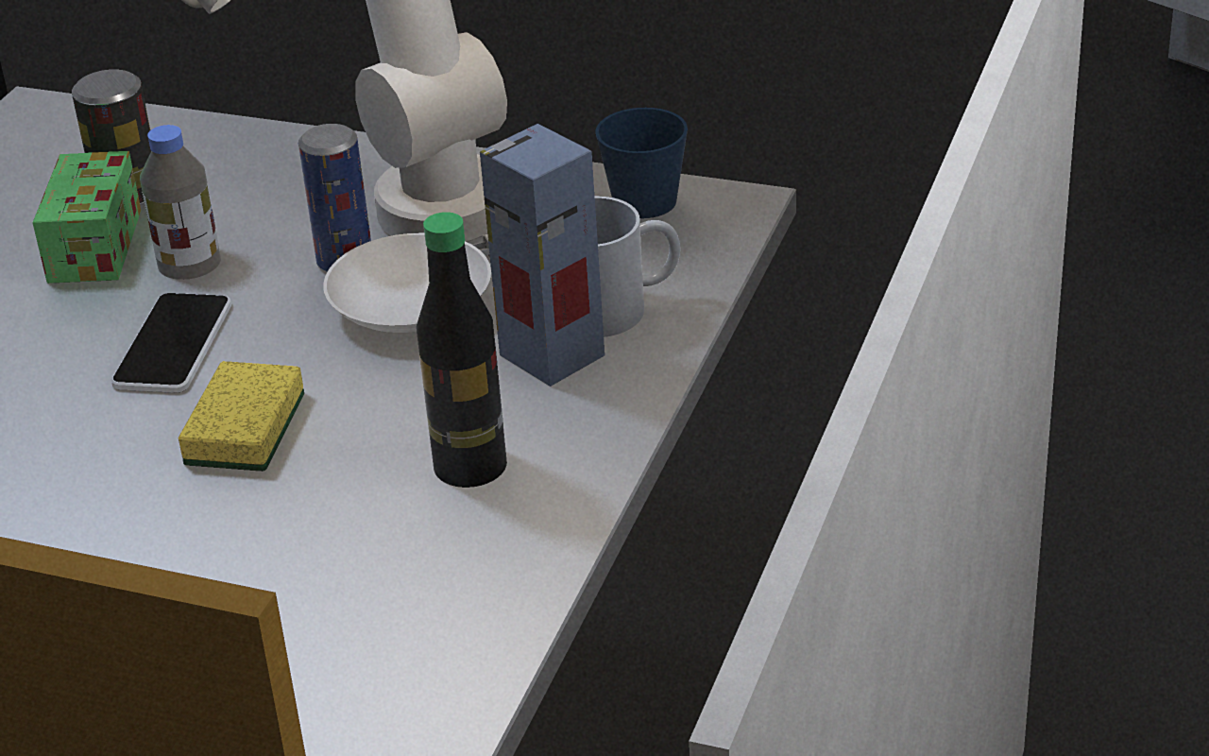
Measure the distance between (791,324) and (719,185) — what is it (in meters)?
1.042

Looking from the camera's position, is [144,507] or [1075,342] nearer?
[144,507]

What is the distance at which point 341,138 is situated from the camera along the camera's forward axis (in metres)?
1.979

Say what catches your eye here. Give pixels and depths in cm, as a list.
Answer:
- box (543, 252): 180.7 cm
- can (333, 191): 198.7 cm

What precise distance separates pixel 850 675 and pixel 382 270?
82.1 cm

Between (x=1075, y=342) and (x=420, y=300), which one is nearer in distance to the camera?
(x=420, y=300)

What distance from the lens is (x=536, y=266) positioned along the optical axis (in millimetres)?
1817

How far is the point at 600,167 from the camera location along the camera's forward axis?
85.74 inches

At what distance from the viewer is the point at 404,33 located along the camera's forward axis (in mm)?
1986

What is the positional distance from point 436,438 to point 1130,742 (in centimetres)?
106.6

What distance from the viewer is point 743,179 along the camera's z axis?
349.7 centimetres

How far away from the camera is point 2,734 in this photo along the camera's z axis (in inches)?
49.13

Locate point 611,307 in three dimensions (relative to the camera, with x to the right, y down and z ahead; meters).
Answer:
(0.006, -0.061, 1.923)

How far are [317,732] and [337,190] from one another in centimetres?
59.9

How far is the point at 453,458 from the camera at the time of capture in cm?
176.2

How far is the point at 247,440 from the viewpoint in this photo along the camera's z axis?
5.890 feet

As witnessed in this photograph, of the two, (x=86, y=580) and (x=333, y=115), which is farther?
(x=333, y=115)

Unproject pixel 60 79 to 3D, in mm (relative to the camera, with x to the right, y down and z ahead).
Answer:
(-957, -525, 3897)
